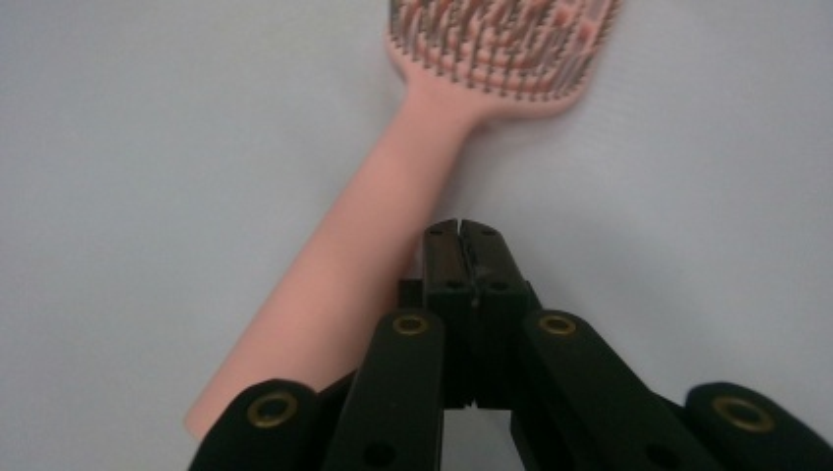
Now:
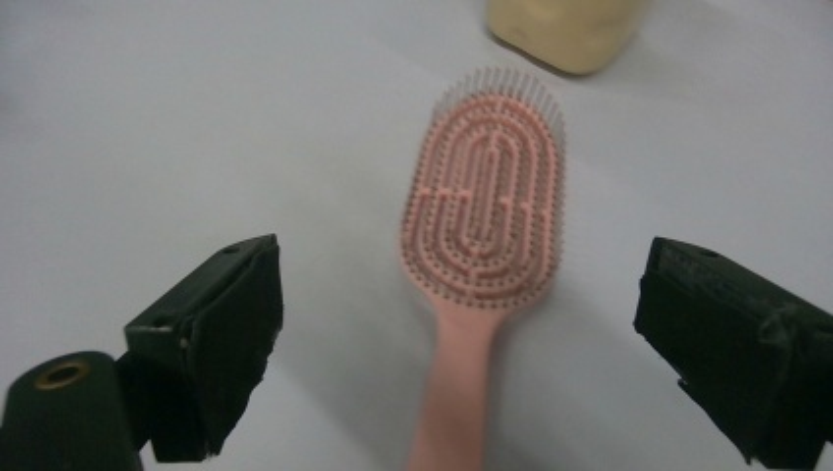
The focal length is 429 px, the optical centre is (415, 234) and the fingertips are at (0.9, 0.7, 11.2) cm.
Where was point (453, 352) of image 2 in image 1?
[416, 120]
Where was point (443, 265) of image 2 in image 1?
[434, 39]
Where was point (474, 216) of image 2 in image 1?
[494, 3]
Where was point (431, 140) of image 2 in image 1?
out of view
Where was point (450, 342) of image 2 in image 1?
[416, 110]
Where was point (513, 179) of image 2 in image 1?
out of view
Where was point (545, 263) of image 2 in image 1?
[572, 75]
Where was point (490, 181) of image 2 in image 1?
out of view
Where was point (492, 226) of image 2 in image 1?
[514, 16]
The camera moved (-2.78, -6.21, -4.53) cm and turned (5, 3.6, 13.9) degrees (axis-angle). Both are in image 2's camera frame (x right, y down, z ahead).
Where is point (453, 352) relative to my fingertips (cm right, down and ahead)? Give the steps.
Match in image 1: (416, 120)
Lens distortion: small
Corrected for the turn = (416, 120) rotated by (-5, -3.6, -13.9) degrees = (367, 165)
Parallax in y = 165 - 352 = -187 px
Pixels from centre = 165 - 234 = -69 px
Depth = (focal length * move down - pixels from centre * move ahead) / parallax = (429 * (-6.21) - (-69) * (-4.53)) / (-187) = (-2664.09 - 312.57) / (-187) = -2976.66 / (-187) = 15.9 cm
Right of the camera = (x - centre x) * depth / focal length = (453 - 415) * 15.9 / 429 = 1.4 cm
Down from the camera = (y - centre y) * depth / focal length = (352 - 234) * 15.9 / 429 = 4.4 cm
Offset = (right, down, depth) - fingertips = (1.4, 4.4, 15.9) - (0.9, 0.7, 11.2) = (0.5, 3.7, 4.7) cm
If I closed now, would that point be between the fingertips? no
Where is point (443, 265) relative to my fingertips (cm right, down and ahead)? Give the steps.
Match in image 1: (434, 39)
Lens distortion: small
Corrected for the turn = (434, 39) rotated by (-5, -3.6, -13.9) degrees = (366, 86)
Parallax in y = 86 - 265 = -179 px
Pixels from centre = 86 - 234 = -148 px
Depth = (focal length * move down - pixels from centre * move ahead) / parallax = (429 * (-6.21) - (-148) * (-4.53)) / (-179) = (-2664.09 - 670.44) / (-179) = -3334.53 / (-179) = 18.6 cm
Right of the camera = (x - centre x) * depth / focal length = (443 - 415) * 18.6 / 429 = 1.2 cm
Down from the camera = (y - centre y) * depth / focal length = (265 - 234) * 18.6 / 429 = 1.3 cm
Offset = (right, down, depth) - fingertips = (1.2, 1.3, 18.6) - (0.9, 0.7, 11.2) = (0.3, 0.6, 7.4) cm
If I closed now, would that point be between the fingertips? no
